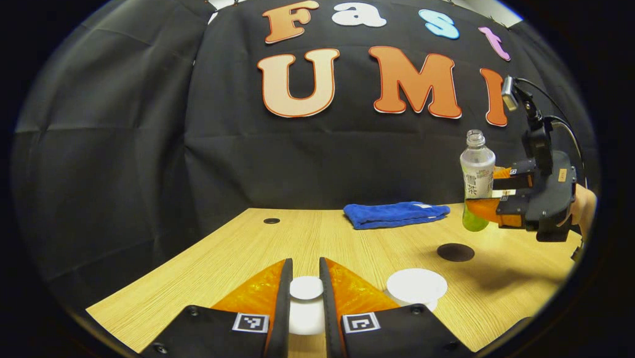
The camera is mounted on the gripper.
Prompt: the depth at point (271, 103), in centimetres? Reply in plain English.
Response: In this image, the depth of point (271, 103) is roughly 66.3 cm.

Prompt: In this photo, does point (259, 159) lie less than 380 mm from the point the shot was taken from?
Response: nope

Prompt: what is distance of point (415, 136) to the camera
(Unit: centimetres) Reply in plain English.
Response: From the lens, point (415, 136) is about 61.9 cm away.

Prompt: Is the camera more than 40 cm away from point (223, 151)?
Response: yep

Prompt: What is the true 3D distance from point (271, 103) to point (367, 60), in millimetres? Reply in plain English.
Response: Point (367, 60) lies at a distance from point (271, 103) of about 402 mm.

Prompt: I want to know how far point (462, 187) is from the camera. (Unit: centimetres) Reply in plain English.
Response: Seen from the camera, point (462, 187) lies at a depth of 65.3 cm.

